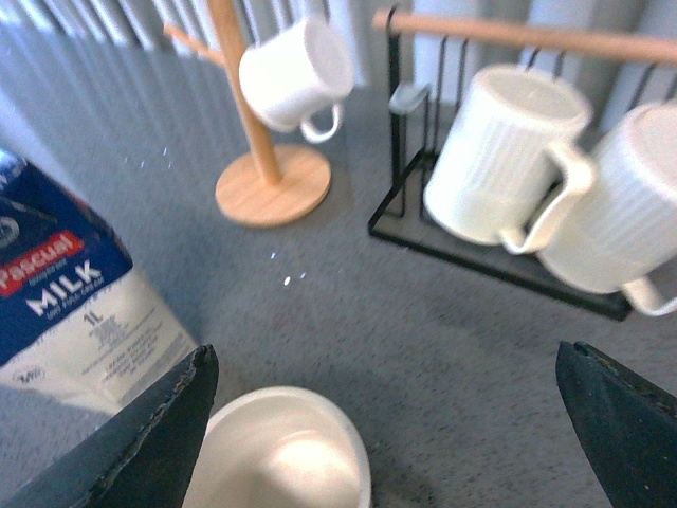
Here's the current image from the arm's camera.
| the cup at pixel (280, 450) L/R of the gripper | left |
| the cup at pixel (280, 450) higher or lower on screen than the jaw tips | lower |
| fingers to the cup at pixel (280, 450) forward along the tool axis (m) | 0.10 |
